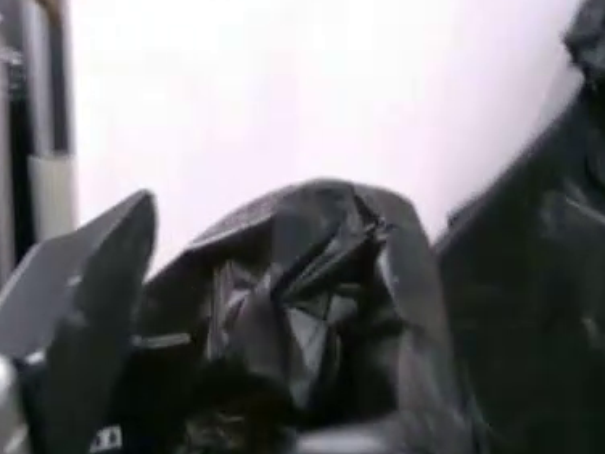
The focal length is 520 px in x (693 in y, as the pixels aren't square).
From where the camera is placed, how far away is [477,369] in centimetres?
44.4

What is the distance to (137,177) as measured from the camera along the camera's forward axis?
29.43 inches

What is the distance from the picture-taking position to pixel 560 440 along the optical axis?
16.24 inches

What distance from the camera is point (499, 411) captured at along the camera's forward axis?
43.7 cm

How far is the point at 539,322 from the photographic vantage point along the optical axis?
414 mm

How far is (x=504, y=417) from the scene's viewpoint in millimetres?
435
